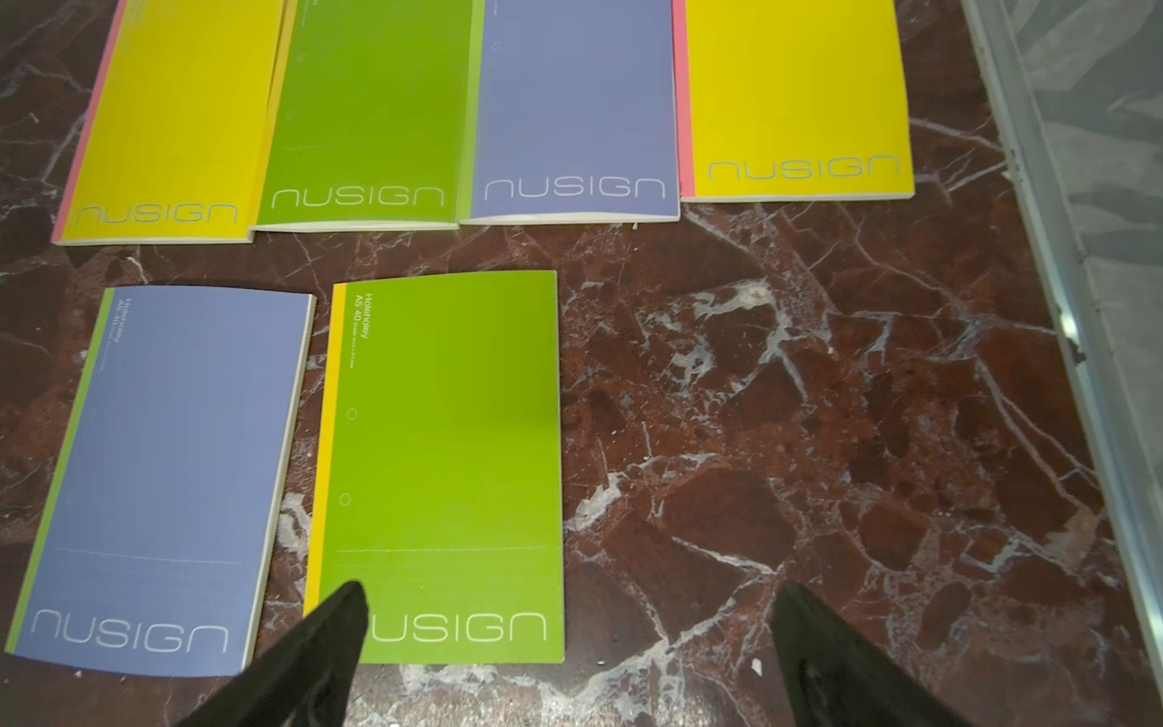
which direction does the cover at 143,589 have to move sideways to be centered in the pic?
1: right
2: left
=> 1
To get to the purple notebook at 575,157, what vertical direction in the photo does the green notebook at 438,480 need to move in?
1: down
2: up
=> 2
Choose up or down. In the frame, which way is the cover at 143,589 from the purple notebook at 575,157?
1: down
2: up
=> 1
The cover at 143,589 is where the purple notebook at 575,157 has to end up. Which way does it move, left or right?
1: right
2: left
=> 2
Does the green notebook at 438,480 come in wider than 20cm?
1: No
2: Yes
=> 1
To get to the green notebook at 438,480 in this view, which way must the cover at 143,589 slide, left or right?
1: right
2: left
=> 1
